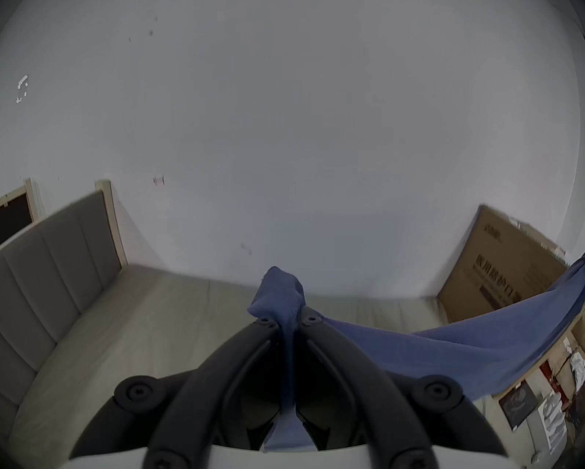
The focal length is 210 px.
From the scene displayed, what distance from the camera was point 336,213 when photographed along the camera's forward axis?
66.6 cm

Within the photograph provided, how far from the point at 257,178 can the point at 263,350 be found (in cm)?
58.8

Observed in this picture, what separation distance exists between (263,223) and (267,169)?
17.8 centimetres

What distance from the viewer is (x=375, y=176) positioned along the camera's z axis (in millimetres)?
605

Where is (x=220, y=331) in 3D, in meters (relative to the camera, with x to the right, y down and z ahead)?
(-0.222, 0.306, 0.586)

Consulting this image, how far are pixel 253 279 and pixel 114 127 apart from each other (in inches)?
31.56

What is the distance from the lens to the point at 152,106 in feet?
1.616

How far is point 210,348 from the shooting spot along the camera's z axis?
0.522 meters

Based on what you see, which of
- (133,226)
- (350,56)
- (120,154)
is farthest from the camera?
(133,226)

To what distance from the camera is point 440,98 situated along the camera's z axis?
1.525 feet

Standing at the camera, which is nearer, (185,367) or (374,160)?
(185,367)

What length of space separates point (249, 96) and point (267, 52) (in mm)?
146

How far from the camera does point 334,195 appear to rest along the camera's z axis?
0.638m

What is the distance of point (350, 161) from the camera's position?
0.587 meters

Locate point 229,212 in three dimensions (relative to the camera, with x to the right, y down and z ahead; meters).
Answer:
(-0.208, -0.073, 0.666)

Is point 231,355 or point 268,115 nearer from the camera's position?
point 231,355

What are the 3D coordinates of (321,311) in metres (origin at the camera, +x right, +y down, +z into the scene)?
(0.107, 0.282, 0.736)

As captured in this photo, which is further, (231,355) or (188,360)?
(188,360)

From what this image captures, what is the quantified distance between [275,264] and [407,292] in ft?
1.980

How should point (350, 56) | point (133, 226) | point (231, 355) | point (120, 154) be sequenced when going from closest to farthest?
point (231, 355) < point (350, 56) < point (120, 154) < point (133, 226)

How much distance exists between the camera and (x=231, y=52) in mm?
431

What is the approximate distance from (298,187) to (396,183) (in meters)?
0.324

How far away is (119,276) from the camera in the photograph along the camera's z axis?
67.3cm
